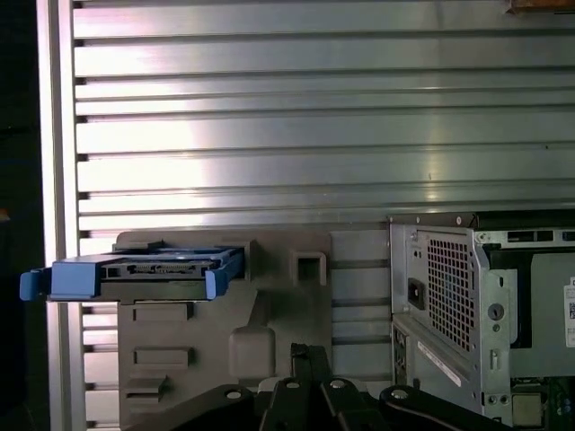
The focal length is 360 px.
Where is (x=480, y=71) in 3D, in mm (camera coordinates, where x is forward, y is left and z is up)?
(371, -203, 157)

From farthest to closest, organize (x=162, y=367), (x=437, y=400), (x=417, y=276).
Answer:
1. (x=162, y=367)
2. (x=417, y=276)
3. (x=437, y=400)

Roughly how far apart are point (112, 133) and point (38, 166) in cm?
106.0

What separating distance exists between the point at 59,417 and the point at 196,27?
43.1cm

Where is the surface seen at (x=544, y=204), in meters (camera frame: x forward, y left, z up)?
(0.372, -0.271, 0.017)

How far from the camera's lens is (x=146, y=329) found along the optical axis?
35.9 cm

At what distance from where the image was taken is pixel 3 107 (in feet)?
3.89

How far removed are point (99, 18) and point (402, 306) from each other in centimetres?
43.1

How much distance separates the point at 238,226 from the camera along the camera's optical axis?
0.37 meters

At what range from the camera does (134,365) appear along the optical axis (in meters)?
0.35

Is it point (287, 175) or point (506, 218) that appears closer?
point (506, 218)

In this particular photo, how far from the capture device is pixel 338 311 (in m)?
0.37

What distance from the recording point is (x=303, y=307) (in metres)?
0.36

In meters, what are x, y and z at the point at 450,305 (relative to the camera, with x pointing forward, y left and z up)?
(0.264, -0.122, -0.064)

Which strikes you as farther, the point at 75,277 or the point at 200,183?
the point at 200,183

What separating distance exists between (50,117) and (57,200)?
8.7 cm

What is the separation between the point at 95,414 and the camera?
0.37 m

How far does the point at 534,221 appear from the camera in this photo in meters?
0.20

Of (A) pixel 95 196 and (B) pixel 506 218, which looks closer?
(B) pixel 506 218

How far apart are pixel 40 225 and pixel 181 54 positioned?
1114mm

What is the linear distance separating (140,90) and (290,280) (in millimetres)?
251

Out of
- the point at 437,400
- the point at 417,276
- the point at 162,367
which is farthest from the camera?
the point at 162,367

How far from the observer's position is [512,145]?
1.221 ft
